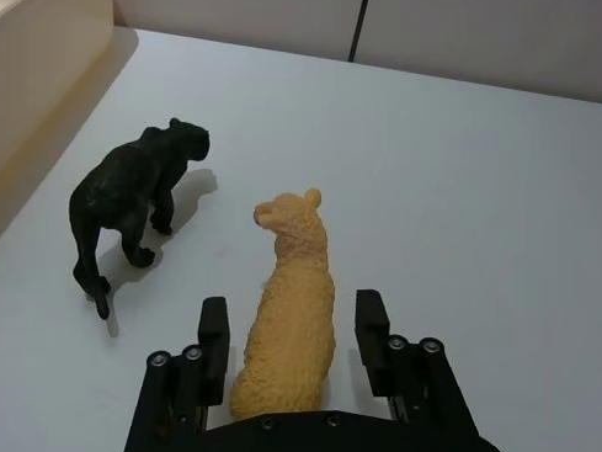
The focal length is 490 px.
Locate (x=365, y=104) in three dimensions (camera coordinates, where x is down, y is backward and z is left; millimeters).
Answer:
(-88, -349, -46)

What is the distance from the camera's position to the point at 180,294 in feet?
0.699

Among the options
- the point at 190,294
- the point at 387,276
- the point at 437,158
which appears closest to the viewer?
the point at 190,294

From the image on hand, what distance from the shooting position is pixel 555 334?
0.233 metres

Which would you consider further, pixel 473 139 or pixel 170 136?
pixel 473 139

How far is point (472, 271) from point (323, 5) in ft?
0.761

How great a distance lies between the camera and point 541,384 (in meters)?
0.214

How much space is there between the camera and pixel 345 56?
393 millimetres

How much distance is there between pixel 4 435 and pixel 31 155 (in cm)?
15.0

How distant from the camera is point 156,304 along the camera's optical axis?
0.680ft

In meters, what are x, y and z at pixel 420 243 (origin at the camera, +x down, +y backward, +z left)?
(0.009, -0.260, -0.063)

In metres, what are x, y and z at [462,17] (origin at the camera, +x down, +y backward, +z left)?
(-0.157, -0.363, -0.121)

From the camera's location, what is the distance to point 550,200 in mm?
301

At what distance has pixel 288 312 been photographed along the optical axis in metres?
0.165

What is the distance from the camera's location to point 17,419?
167 mm

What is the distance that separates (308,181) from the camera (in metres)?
0.284

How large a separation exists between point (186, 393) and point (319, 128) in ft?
0.724

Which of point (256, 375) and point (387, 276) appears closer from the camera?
point (256, 375)

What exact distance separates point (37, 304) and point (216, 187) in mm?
106

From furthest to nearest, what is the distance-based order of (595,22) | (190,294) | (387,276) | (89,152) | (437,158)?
(595,22) → (437,158) → (89,152) → (387,276) → (190,294)

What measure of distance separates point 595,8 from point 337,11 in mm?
185

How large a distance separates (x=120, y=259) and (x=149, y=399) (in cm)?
9.9

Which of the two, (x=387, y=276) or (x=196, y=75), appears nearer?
(x=387, y=276)
